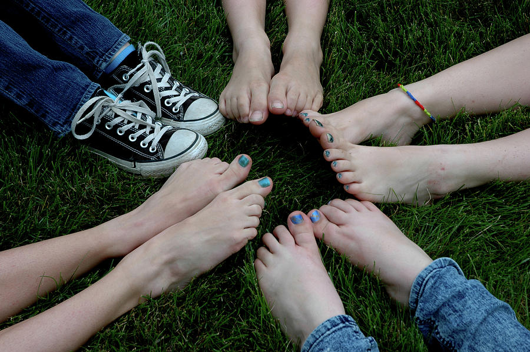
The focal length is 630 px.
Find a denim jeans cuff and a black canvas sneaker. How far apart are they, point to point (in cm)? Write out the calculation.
Denim jeans cuff: at (426, 278), depth ≈ 79.1 cm
Black canvas sneaker: at (134, 136), depth ≈ 92.2 cm
Gap in the image plane ≈ 43.4 cm
Depth gap = 92.2 - 79.1 = 13.1 cm
Total distance = √(gap in the image plane² + depth gap²) = √(43.4² + 13.1²) = 45.3 cm
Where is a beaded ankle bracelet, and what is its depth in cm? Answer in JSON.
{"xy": [417, 102], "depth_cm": 93.6}
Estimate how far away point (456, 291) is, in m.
0.76
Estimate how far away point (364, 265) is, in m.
0.84
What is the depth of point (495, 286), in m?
0.83
